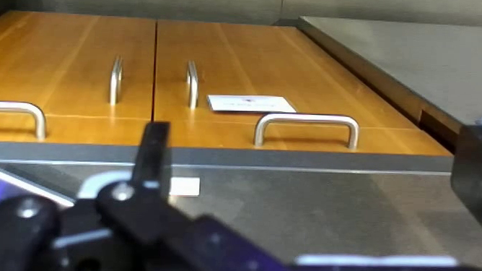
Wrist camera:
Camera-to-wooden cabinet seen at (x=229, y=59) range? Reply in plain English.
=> Maybe 0.838 m.
